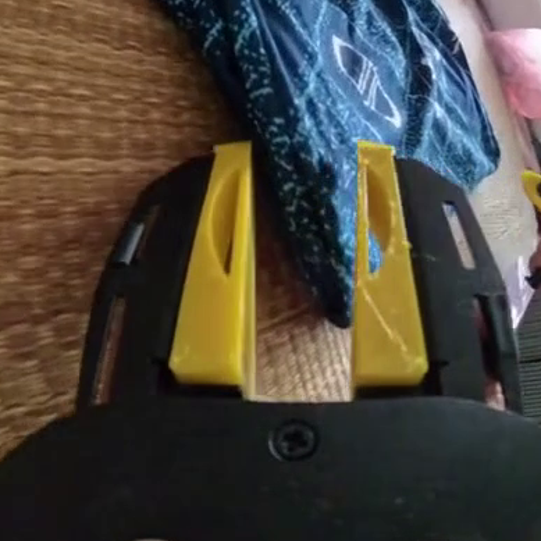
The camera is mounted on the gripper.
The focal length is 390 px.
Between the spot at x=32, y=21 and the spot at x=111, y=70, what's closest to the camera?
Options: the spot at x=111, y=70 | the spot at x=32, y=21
the spot at x=32, y=21
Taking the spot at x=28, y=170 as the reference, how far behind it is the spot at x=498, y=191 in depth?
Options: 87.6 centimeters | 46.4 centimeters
46.4 centimeters
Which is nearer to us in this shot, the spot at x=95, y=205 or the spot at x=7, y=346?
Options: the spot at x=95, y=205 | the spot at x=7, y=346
the spot at x=7, y=346
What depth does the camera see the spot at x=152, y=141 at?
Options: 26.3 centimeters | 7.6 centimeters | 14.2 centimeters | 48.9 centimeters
14.2 centimeters
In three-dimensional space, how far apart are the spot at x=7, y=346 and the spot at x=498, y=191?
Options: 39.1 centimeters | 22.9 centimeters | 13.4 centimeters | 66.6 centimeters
66.6 centimeters
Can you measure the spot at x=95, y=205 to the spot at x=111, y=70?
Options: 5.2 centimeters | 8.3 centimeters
5.2 centimeters
